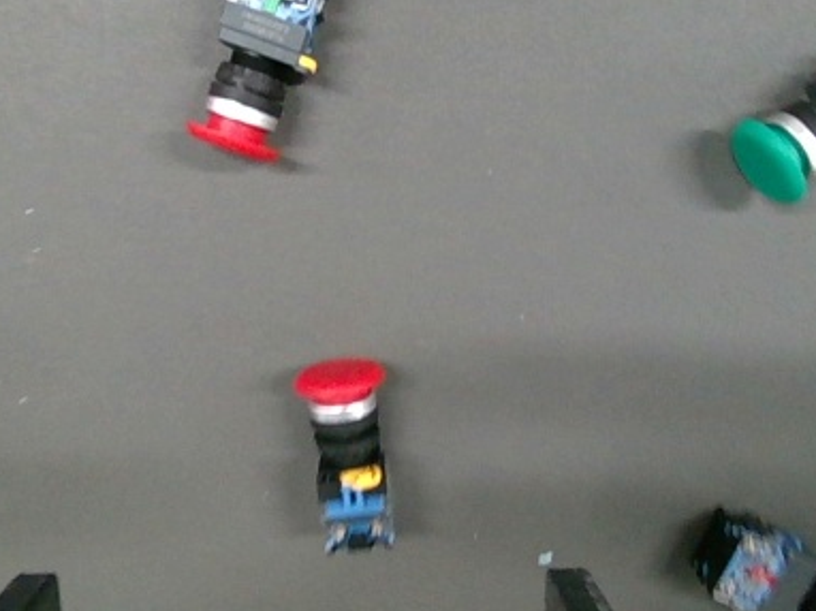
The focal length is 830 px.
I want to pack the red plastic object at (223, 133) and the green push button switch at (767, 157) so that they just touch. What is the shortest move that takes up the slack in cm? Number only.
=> 18.3
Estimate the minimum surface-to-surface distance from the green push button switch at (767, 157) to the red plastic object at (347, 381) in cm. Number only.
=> 16.9
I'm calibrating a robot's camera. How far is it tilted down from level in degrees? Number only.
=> 76
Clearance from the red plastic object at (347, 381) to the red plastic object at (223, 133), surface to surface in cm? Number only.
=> 9.0
